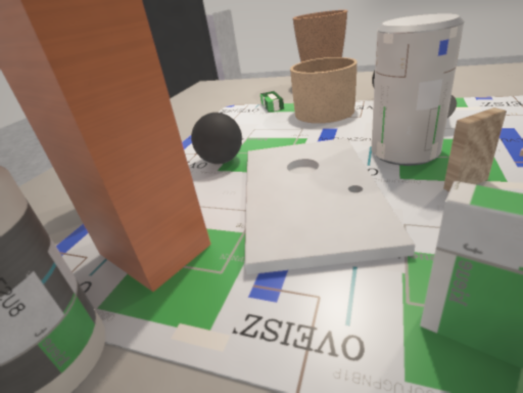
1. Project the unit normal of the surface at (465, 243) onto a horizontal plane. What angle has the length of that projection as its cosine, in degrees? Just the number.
0
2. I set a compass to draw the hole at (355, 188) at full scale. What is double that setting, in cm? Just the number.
1.2
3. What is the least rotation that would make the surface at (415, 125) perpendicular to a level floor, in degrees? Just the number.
0
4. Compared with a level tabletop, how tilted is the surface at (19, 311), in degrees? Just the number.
90
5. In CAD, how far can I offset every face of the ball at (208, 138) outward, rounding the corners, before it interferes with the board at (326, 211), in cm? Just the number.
0.9
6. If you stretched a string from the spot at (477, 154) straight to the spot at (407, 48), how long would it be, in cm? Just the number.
9.9
